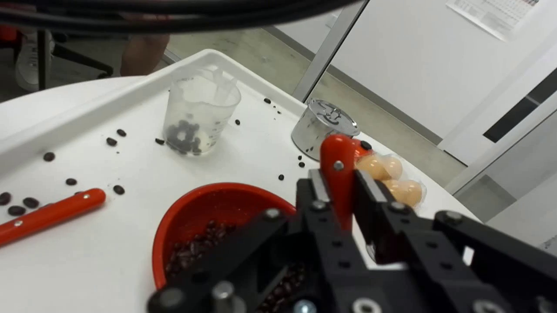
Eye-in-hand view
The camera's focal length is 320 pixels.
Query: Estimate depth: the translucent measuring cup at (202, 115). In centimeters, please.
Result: Close to 34.9 centimeters.
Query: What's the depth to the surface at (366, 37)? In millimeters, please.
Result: Estimated at 2790 millimeters.
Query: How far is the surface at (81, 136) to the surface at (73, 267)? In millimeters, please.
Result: That's roughly 148 millimeters.
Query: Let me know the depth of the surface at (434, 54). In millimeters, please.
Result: It's 2655 millimeters away.
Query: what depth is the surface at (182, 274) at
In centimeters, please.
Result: I'd say 9.1 centimeters.
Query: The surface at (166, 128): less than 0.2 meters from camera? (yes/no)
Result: no
